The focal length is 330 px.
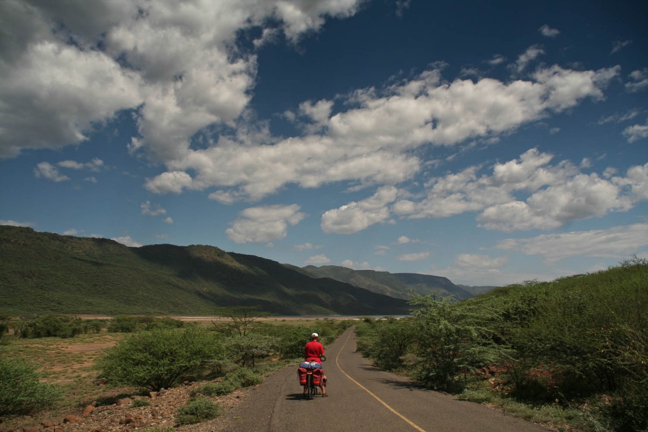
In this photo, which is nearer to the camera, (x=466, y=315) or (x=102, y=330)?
(x=466, y=315)

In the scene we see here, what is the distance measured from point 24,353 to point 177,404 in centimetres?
4078

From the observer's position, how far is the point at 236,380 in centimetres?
1697

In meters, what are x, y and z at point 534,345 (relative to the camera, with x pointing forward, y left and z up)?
(13.48, -8.52, -5.23)

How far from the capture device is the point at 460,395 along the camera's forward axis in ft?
42.2

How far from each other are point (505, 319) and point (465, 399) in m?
12.2

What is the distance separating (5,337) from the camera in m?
50.7

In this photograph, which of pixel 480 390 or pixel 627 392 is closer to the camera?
pixel 627 392

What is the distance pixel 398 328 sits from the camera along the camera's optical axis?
28.7m

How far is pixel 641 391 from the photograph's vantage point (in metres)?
8.64

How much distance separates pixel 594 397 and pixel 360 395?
7.98 m

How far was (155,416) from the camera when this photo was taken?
12.3 m

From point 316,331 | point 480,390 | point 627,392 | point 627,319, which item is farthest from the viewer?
point 316,331

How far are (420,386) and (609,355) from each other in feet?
25.7

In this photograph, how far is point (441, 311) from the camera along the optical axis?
16.2 m

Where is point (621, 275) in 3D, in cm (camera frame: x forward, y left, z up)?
(2381, -2126, -422)

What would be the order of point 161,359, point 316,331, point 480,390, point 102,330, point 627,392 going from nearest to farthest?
point 627,392
point 480,390
point 161,359
point 316,331
point 102,330

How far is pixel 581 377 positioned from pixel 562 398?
4.99 ft

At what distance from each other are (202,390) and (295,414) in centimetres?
855

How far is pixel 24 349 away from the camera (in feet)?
142

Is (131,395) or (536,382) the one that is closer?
(536,382)

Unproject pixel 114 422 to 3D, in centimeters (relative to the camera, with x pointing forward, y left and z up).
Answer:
(1286, 809, -796)

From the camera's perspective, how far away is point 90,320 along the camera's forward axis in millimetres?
75188
